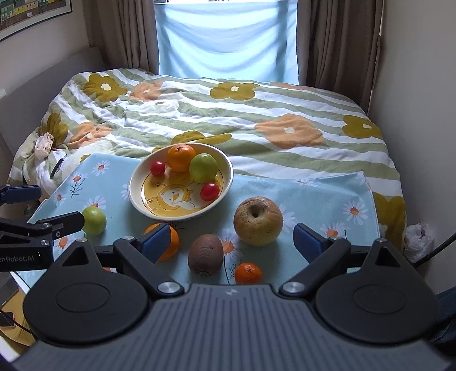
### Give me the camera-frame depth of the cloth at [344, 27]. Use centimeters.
roughly 94.4 cm

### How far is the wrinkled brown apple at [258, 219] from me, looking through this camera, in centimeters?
roughly 28.2 cm

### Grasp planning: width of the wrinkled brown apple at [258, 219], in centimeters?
roughly 6.9 cm

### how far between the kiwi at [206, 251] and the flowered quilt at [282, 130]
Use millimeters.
roughly 691 mm

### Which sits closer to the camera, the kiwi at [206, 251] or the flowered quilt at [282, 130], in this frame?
the kiwi

